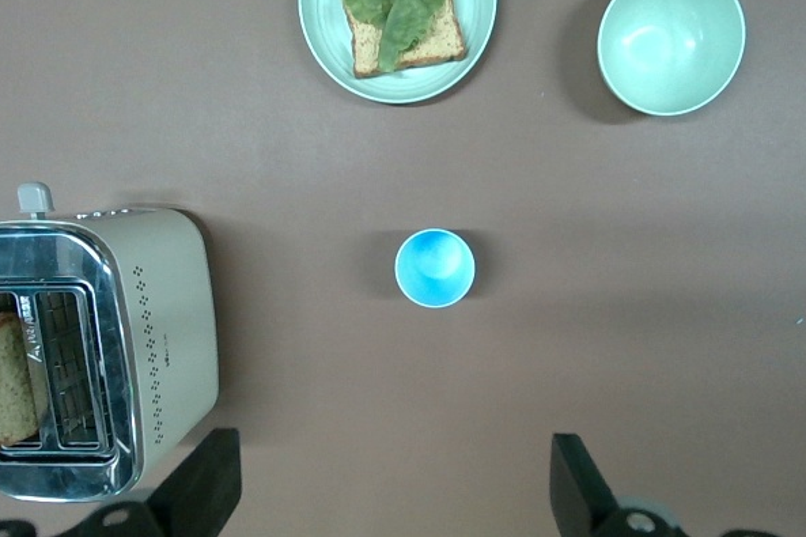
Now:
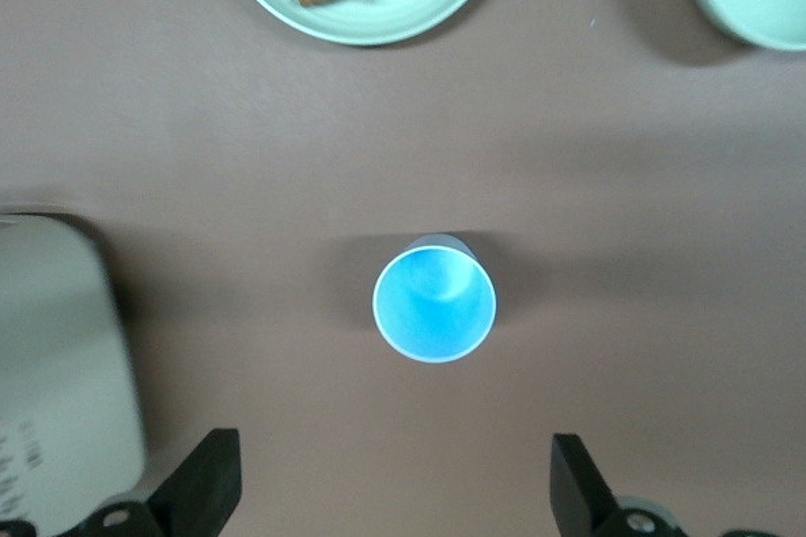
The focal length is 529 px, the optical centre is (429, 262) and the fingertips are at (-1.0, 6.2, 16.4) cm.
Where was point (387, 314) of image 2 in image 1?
[403, 274]
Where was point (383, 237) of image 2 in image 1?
[401, 232]
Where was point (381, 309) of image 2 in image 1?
[400, 270]
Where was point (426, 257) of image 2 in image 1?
[430, 237]
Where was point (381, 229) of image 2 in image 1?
[399, 226]
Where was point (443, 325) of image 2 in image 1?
[439, 283]
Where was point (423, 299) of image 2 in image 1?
[426, 272]
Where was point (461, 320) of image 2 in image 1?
[451, 282]
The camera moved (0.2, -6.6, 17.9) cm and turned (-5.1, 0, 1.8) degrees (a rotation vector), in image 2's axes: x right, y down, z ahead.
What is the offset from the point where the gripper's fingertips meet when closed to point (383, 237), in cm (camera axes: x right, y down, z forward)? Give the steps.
Match in image 1: (401, 232)
Lens distortion: small
With the camera's turn undone = (401, 232) rotated by (5.1, 0, -1.8) degrees = (399, 185)
Parallax in y = 185 - 237 = -52 px
Pixels from centre = 185 - 262 = -77 px
Depth = (focal length * move down - pixels from centre * move ahead) / parallax = (529 * (-6.6) - (-77) * 17.9) / (-52) = (-3491.4 - (-1378.3)) / (-52) = -2113.1 / (-52) = 40.6 cm
Right of the camera = (x - centre x) * depth / focal length = (383 - 429) * 40.6 / 529 = -3.5 cm
Down from the camera = (y - centre y) * depth / focal length = (237 - 262) * 40.6 / 529 = -1.9 cm
Offset = (right, down, depth) - fingertips = (-3.5, -1.9, 40.6) - (-1.0, 6.2, 16.4) = (-2.5, -8.1, 24.2) cm
If I closed now, would that point be between the fingertips? no
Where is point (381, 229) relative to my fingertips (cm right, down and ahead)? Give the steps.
Match in image 1: (399, 226)
Lens distortion: small
With the camera's turn undone = (399, 226) rotated by (5.1, 0, -1.8) degrees = (397, 179)
Parallax in y = 179 - 229 = -50 px
Pixels from centre = 179 - 262 = -83 px
Depth = (focal length * move down - pixels from centre * move ahead) / parallax = (529 * (-6.6) - (-83) * 17.9) / (-50) = (-3491.4 - (-1485.7)) / (-50) = -2005.7 / (-50) = 40.1 cm
Right of the camera = (x - centre x) * depth / focal length = (381 - 429) * 40.1 / 529 = -3.6 cm
Down from the camera = (y - centre y) * depth / focal length = (229 - 262) * 40.1 / 529 = -2.5 cm
Offset = (right, down, depth) - fingertips = (-3.6, -2.5, 40.1) - (-1.0, 6.2, 16.4) = (-2.6, -8.7, 23.7) cm
If I closed now, would that point be between the fingertips? no
